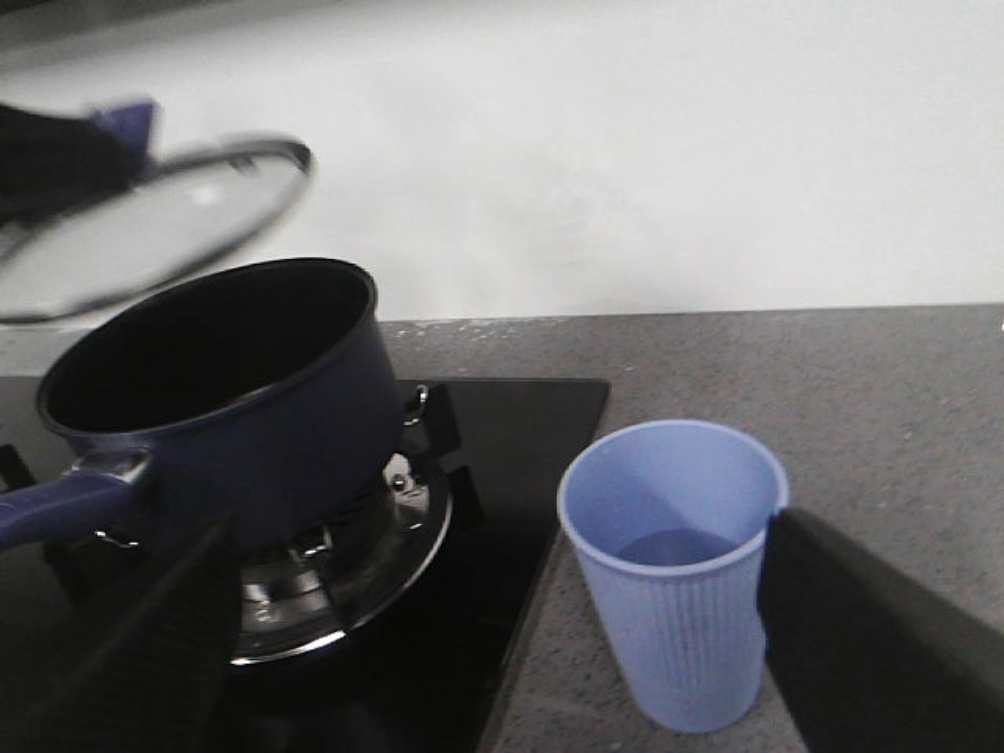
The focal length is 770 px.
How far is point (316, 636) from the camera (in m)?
0.380
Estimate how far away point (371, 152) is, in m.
0.602
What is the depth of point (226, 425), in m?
0.322
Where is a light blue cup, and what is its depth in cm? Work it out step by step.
Pixel: (667, 502)
Edge pixels: (641, 707), (684, 420)
Size in pixels = sqrt((684 - 641)**2 + (707 - 420)**2) = 290 px
Real size ~ 11.8 cm
Distance = focal length * real size / size in pixels = 770 * 11.8 / 290 = 31.3 cm
